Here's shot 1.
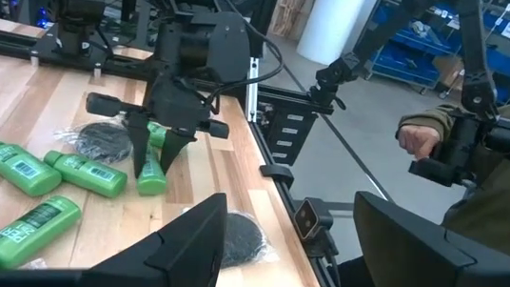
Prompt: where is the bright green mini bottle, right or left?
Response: Left.

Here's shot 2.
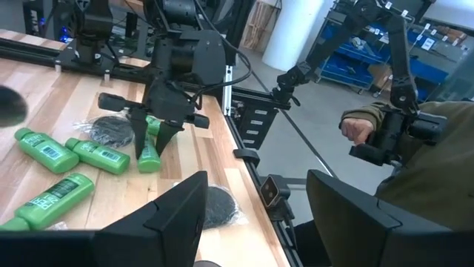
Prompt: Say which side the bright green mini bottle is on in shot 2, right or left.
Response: Left.

